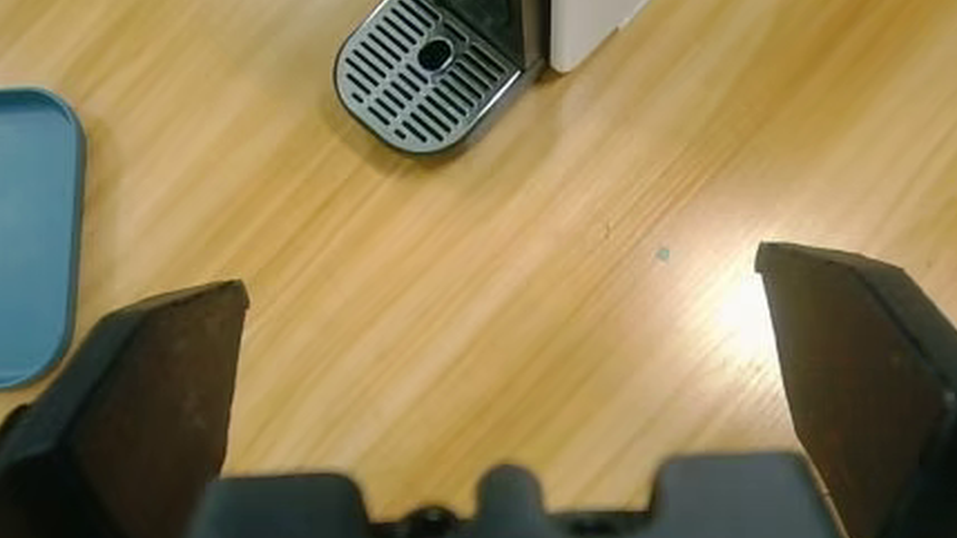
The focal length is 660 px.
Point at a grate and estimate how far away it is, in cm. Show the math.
Location: (418, 79)
Opposite edges: (360, 28), (477, 125)
Apparent size = √((477 - 360)² + (125 - 28)²) = 152 px
Real size ≈ 8.3 cm
Distance from the camera = focal length · real size / apparent size = 660 · 8.3 / 152 = 36.0 cm
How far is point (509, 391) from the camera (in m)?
0.34
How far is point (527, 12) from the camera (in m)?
0.30
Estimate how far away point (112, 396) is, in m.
0.08
